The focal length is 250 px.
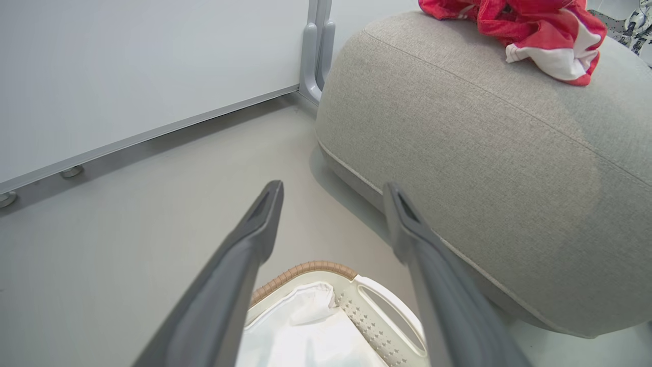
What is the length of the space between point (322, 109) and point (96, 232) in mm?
459

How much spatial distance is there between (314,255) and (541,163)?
367 mm

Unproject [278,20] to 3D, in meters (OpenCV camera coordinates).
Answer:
(-0.111, -0.346, 0.552)

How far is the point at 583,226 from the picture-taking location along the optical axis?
26.4cm

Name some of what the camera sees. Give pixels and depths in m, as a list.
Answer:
- red clothes (535, 21): 0.293 m

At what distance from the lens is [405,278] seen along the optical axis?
0.465 m

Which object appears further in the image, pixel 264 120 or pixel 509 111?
pixel 264 120

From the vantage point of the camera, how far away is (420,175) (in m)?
0.367

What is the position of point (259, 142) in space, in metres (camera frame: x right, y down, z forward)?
(-0.178, -0.081, 0.643)

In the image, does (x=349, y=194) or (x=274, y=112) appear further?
(x=274, y=112)

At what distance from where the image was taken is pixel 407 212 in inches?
3.59

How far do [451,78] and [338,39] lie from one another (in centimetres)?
51.9

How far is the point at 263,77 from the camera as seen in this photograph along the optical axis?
622 mm

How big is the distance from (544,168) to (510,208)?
6.0 cm

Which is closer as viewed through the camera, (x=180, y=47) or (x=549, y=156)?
(x=549, y=156)

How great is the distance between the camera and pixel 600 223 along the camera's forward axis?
25.5 centimetres

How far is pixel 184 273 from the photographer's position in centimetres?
39.9

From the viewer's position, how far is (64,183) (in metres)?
0.464
